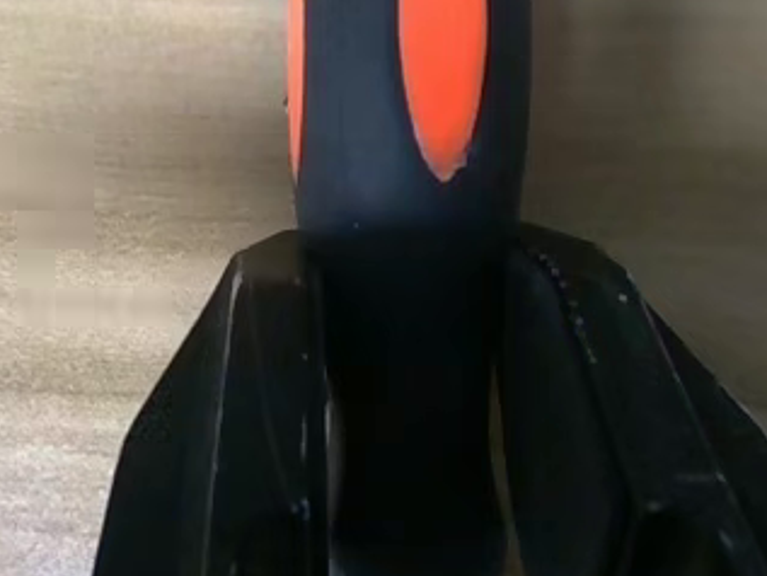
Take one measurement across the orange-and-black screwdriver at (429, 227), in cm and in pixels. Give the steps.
Real size ~ 2.0 cm
Endpoints: (298, 227), (511, 227)
Size in the image = 511 - 298 = 213 px
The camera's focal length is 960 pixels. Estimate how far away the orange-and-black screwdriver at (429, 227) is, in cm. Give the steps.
Depth = focal length * real size / size in the image = 960 * 2.0 / 213 = 9.0 cm
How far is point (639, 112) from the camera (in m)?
0.115
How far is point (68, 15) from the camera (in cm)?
12.1
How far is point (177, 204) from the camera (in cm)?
11.7
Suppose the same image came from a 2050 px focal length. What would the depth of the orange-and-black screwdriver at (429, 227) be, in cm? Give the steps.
Depth = focal length * real size / size in the image = 2050 * 2.0 / 213 = 19.2 cm
